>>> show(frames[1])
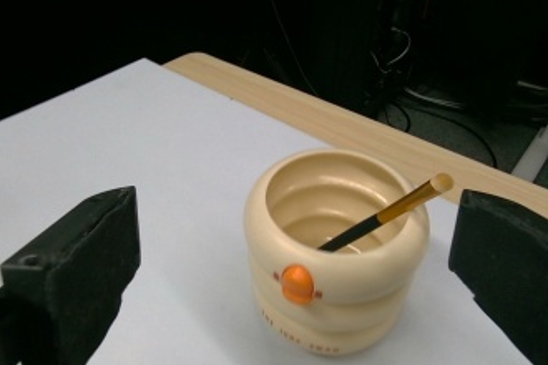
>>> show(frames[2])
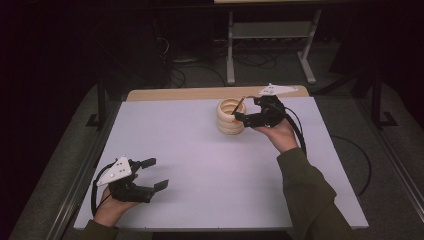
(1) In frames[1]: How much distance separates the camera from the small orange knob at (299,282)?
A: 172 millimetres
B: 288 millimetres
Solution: A
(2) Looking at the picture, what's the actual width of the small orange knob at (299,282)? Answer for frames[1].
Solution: 16 millimetres
